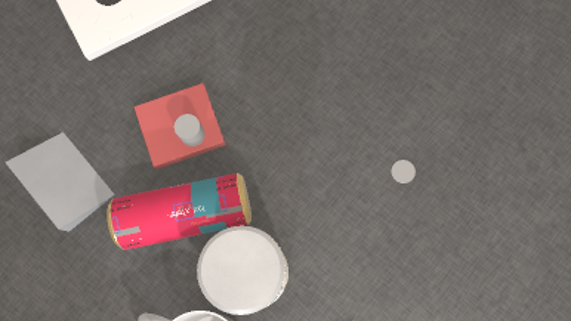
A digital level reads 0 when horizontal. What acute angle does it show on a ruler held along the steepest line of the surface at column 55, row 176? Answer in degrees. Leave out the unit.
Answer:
22
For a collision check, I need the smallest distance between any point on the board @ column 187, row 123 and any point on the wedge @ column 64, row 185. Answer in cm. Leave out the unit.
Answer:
5.2
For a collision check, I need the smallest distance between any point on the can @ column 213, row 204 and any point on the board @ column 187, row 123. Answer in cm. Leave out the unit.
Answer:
3.0
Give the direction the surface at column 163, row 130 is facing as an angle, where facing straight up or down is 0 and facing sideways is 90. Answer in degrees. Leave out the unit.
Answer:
0
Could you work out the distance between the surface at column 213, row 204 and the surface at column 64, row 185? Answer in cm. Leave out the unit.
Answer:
17.0
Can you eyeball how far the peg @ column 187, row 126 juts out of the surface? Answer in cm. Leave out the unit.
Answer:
2.8
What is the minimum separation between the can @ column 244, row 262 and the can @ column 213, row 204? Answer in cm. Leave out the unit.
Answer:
1.0
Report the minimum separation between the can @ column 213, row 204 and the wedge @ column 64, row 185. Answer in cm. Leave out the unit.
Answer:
2.1
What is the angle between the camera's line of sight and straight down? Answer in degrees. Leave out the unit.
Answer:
14
